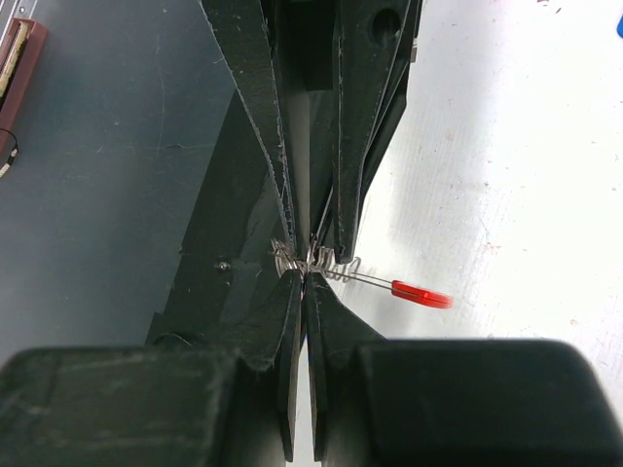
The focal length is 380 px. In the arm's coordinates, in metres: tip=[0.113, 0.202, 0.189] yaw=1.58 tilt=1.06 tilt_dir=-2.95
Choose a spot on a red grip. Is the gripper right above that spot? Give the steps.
Red grip: pixel (424, 297)
Where the gripper would land: (373, 290)
Gap right in the picture ~ 0.042 m
Gap up in the picture ~ -0.006 m
Picture right, in the arm's axes = (cos(yaw), sin(yaw)) = (cos(1.58), sin(1.58)) = (-0.009, 1.000)
Picture up, in the arm's axes = (-sin(yaw), cos(yaw)) = (-1.000, -0.009)
Move = gap right * picture right + gap up * picture up = 0.042 * (-0.009, 1.000) + (-0.006) * (-1.000, -0.009) = (0.006, 0.042) m
New position = tip + move = (0.113, 0.202) + (0.006, 0.042) = (0.119, 0.244) m
Distance to move = sqrt(0.006**2 + 0.042**2) = 0.042 m
Lined up (within 0.02 m)? 0.042 >= 0.02, so no
